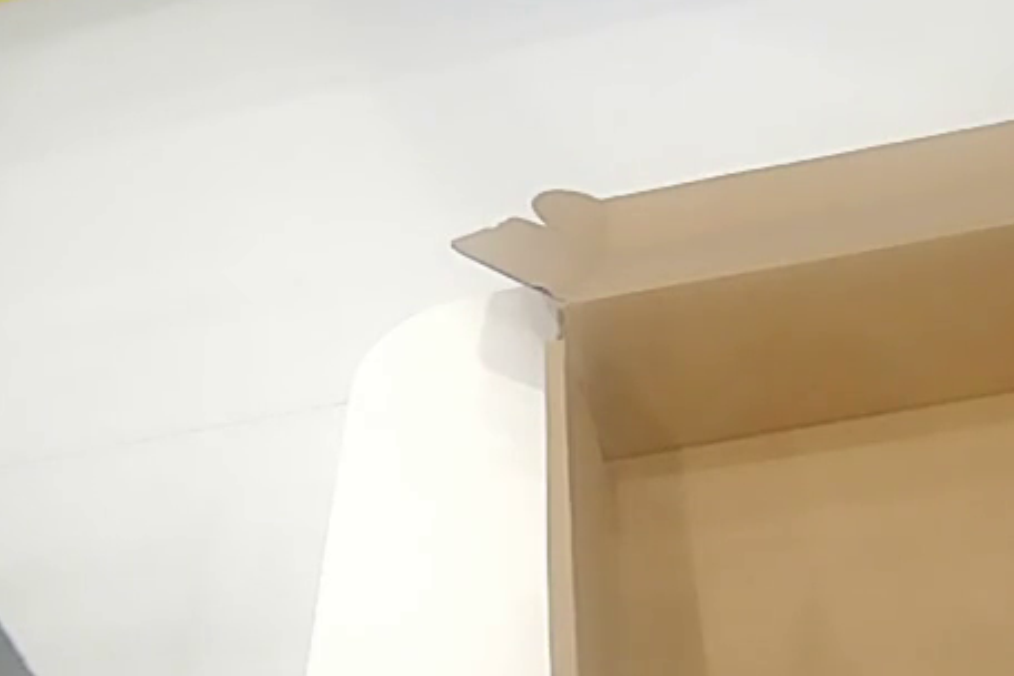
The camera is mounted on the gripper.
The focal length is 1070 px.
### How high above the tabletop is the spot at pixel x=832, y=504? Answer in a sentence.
Its height is 0 mm.

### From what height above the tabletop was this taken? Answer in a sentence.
The camera is at 316 mm.

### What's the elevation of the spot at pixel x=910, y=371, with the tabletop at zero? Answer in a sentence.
Its height is 19 mm.

